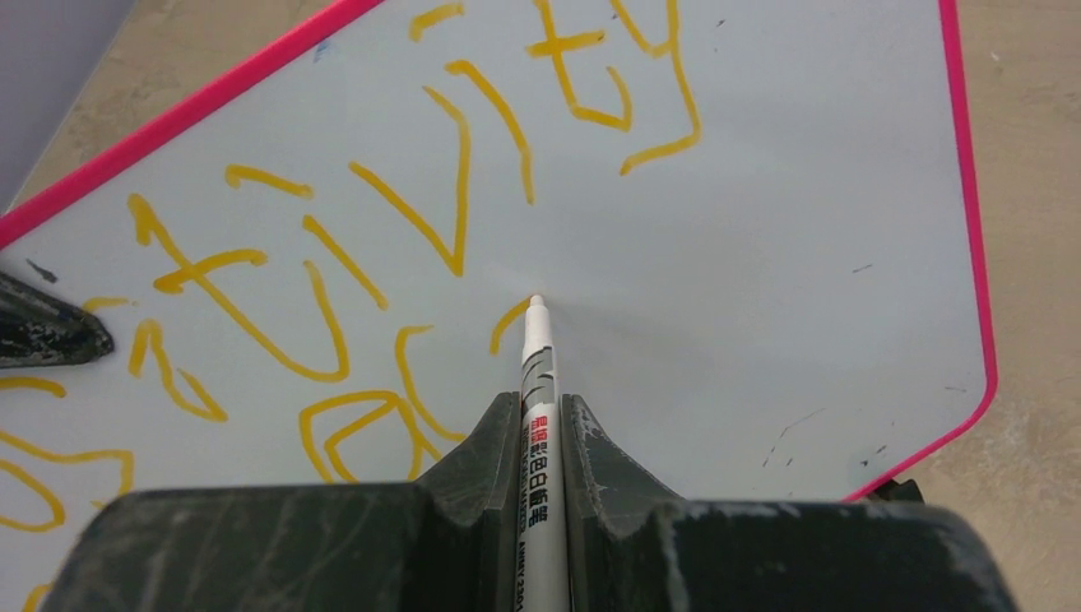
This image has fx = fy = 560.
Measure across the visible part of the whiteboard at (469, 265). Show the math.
Real span: about 28.8 cm
Endpoints: (99, 314), (974, 199)
Apparent span = sqrt((974 - 99)^2 + (314 - 199)^2) = 883 px
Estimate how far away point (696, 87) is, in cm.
15.9
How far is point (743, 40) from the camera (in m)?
0.156
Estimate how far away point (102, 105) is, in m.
0.571
